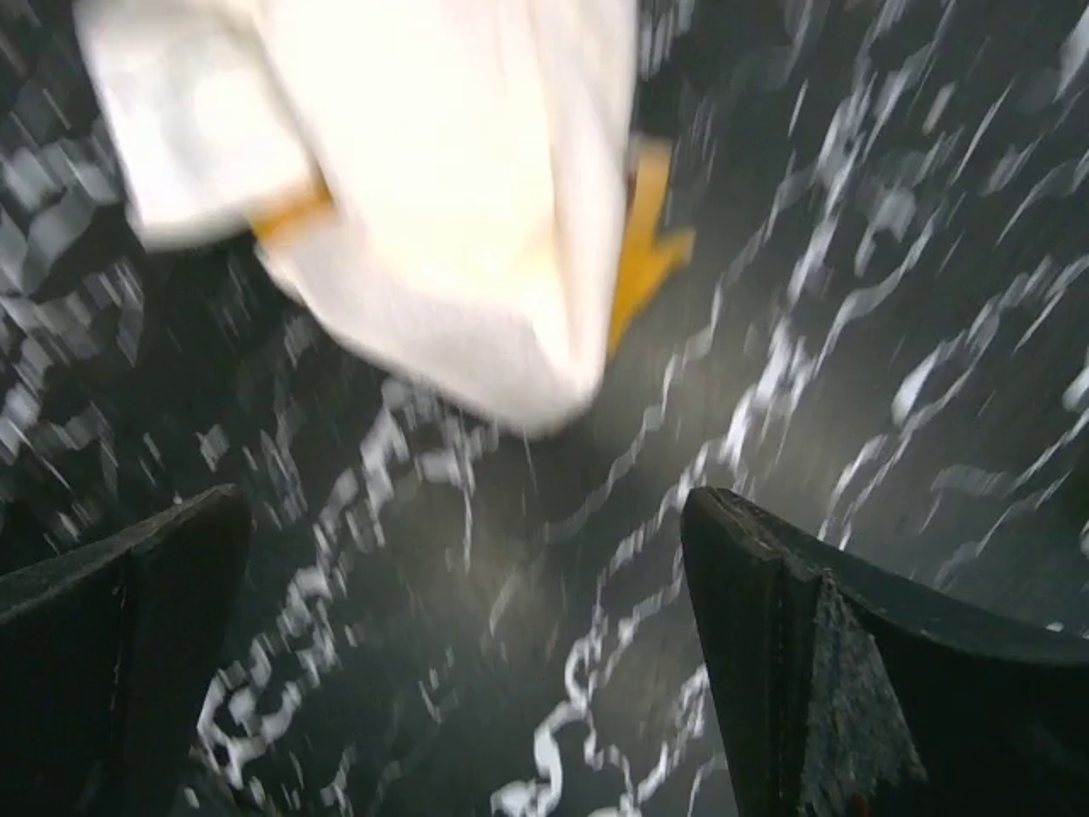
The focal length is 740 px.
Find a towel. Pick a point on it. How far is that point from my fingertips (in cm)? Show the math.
Where the fingertips would meet: pixel (463, 501), depth ≈ 14.9 cm
Towel: pixel (395, 131), depth ≈ 30.3 cm
Ahead = object depth - fingertip depth = 30.3 - 14.9 = 15.4 cm
Right of the fingertips ≈ -3.7 cm
Down from the fingertips ≈ -13.4 cm
Straight-line distance = sqrt(ahead^2 + right^2 + down^2) = sqrt(15.4^2 + (-3.7)^2 + (-13.4)^2) = 20.7 cm
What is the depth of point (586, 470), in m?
0.34
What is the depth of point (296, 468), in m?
0.35
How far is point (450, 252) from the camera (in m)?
0.31
